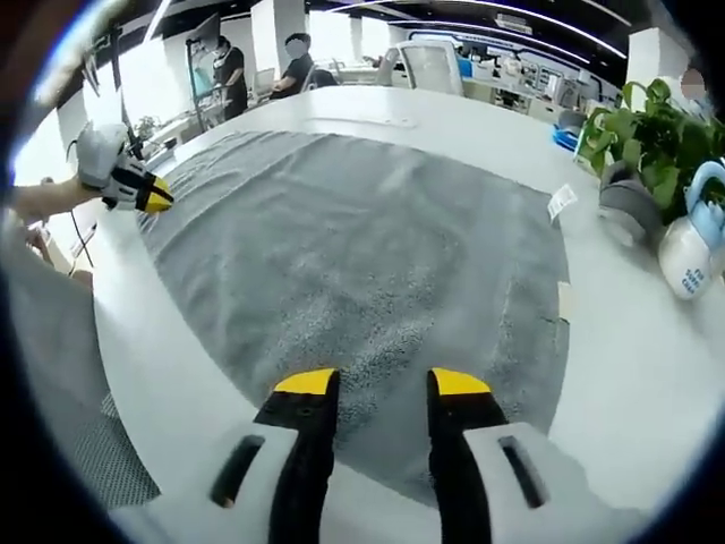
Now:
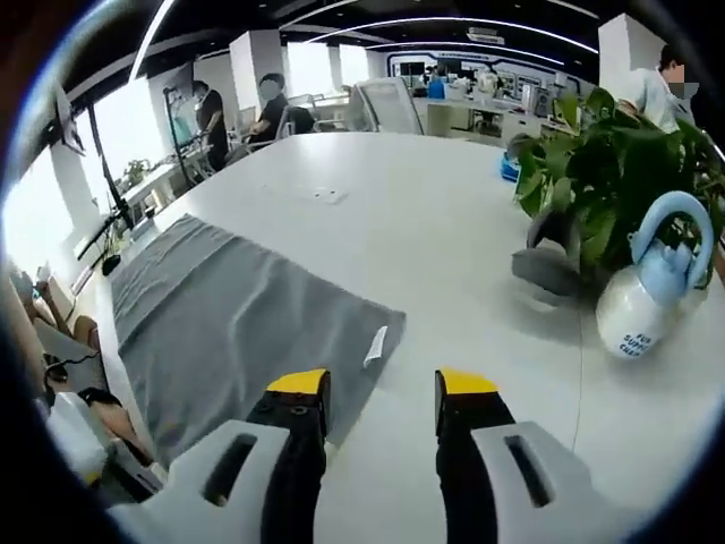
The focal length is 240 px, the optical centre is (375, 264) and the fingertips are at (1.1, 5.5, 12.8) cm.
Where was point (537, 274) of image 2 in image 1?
[631, 205]
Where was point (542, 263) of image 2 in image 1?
[635, 195]
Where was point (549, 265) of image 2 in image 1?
[641, 197]
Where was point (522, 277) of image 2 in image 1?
[616, 208]
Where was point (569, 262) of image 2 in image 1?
[653, 198]
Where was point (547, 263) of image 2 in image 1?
[639, 195]
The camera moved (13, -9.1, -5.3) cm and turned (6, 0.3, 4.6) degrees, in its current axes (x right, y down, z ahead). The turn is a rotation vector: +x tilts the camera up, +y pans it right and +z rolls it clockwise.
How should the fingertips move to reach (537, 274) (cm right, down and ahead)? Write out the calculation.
Same point in image 1: (631, 205)
Lens distortion: too large to triangulate
Depth by eye ≈ 21.8 cm
Right of the camera ≈ 17.7 cm
Down from the camera ≈ 1.1 cm
Offset = (right, down, depth) − fingertips = (17.7, 1.1, 21.8) − (1.1, 5.5, 12.8) = (16.6, -4.4, 9.0) cm
Between the fingers? no
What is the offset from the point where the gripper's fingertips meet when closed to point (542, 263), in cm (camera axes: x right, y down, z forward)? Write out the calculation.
Same point in image 1: (635, 195)
Lens distortion: too large to triangulate
Depth by eye ≈ 20.9 cm
Right of the camera ≈ 17.6 cm
Down from the camera ≈ -0.1 cm
Offset = (right, down, depth) − fingertips = (17.6, -0.1, 20.9) − (1.1, 5.5, 12.8) = (16.5, -5.6, 8.1) cm
Between the fingers? no
